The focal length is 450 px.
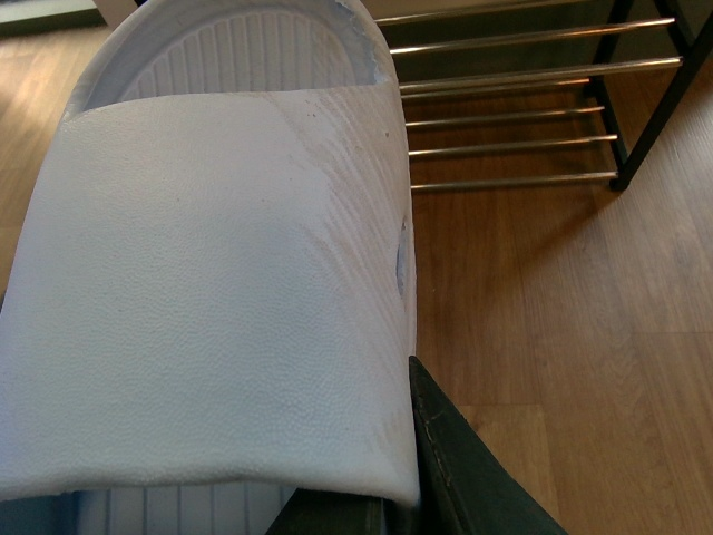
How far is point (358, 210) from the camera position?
0.079 m

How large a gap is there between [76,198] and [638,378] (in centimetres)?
52.9

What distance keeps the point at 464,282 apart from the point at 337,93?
473 millimetres

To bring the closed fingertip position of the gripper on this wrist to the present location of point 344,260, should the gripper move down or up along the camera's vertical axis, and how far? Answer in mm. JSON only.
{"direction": "up", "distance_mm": 25}

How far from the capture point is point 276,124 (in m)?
0.080

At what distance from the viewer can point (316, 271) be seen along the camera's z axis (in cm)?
7.0

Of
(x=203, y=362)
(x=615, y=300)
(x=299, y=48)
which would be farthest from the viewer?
(x=615, y=300)

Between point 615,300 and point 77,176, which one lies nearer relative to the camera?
point 77,176

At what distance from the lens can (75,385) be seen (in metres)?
0.063

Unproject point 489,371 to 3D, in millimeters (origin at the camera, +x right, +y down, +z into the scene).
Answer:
(145, 108, 484)

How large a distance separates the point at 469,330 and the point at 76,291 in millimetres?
476

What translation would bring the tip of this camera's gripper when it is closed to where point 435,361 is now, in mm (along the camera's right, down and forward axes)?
(80, 77, 396)

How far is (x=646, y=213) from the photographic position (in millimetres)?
542

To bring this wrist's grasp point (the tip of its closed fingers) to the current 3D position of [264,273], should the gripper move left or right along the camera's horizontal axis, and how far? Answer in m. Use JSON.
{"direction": "left", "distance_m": 0.022}

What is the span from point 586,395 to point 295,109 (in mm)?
481

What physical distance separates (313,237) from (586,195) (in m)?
0.590

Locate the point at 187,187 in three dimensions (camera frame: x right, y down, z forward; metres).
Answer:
(-0.028, -0.014, 0.074)

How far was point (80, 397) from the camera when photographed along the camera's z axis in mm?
63

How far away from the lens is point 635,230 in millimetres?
534

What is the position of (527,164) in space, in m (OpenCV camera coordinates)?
(0.235, -0.149, 0.608)

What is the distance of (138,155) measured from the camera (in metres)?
0.079

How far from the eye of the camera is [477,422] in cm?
46.1

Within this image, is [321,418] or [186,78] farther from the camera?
[186,78]

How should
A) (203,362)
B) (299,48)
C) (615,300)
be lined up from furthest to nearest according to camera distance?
1. (615,300)
2. (299,48)
3. (203,362)

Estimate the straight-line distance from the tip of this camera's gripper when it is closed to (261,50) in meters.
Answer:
0.086

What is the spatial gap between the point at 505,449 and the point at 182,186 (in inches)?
17.93

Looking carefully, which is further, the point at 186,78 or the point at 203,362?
the point at 186,78
